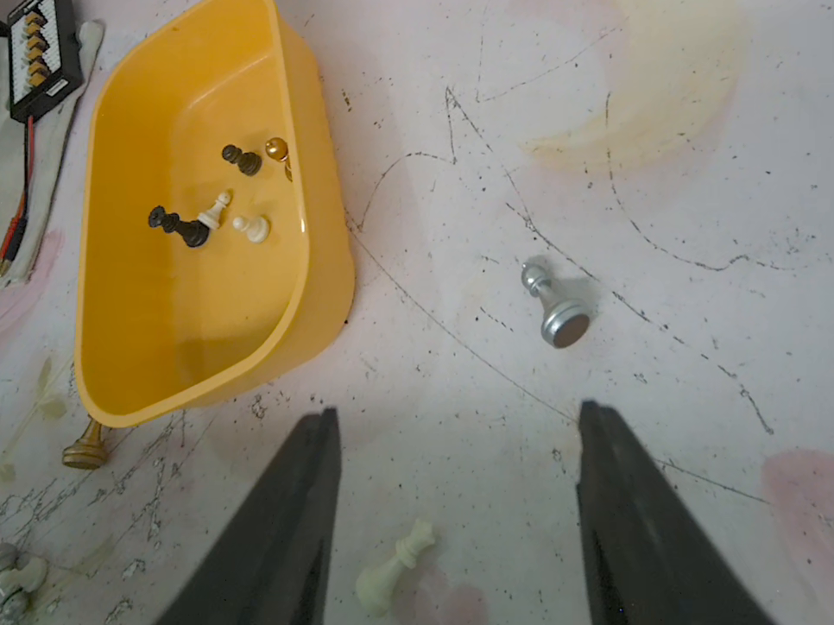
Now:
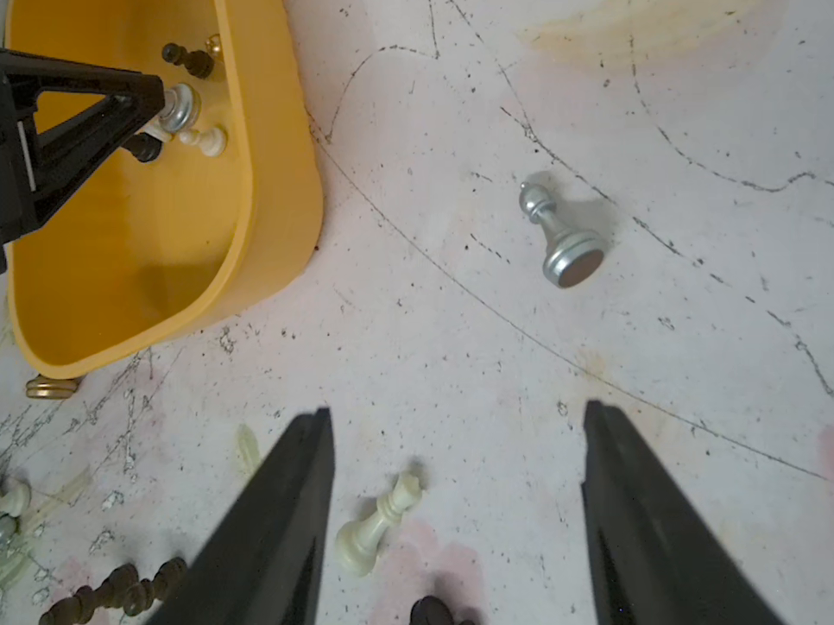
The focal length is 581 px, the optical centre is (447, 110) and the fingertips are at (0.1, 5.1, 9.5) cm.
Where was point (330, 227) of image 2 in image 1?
[358, 303]
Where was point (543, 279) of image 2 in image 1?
[541, 342]
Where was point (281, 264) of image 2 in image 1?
[316, 334]
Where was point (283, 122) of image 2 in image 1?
[328, 210]
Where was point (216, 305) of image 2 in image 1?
[262, 364]
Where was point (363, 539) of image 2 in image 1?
[378, 583]
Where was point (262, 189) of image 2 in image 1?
[315, 261]
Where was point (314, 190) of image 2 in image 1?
[348, 271]
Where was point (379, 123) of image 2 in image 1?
[404, 215]
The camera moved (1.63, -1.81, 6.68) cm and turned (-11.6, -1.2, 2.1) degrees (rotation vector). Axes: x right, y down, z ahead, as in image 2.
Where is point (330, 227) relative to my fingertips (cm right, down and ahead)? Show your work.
Same point in image 1: (358, 303)
Lens distortion: small
Without the rotation = (358, 303) rotated by (11.6, 1.2, -2.1) degrees = (379, 181)
Parallax in x = 379 - 330 = 49 px
Pixels from centre = 379 - 447 = -68 px
Depth = (focal length * move right - pixels from centre * move ahead) / parallax = (581 * 1.63 - (-68) * 6.68) / 49 = (947.03 - (-454.24)) / 49 = 1401.27 / 49 = 28.6 cm
Right of the camera: about -5.8 cm
Down from the camera: about 5.4 cm
From the fingertips = (right, down, depth) - fingertips = (-5.8, 5.4, 28.6) - (0.1, 5.1, 9.5) = (-5.9, 0.3, 19.1) cm
Between the fingers? no
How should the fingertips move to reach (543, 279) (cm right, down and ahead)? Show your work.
Same point in image 1: (541, 342)
Lens distortion: small, but non-square pixels can throw off triangulation
Depth by eye: about 23.9 cm
Right of the camera: about 3.9 cm
Down from the camera: about 6.5 cm
From the fingertips = (right, down, depth) - fingertips = (3.9, 6.5, 23.9) - (0.1, 5.1, 9.5) = (3.8, 1.4, 14.4) cm
Between the fingers? no
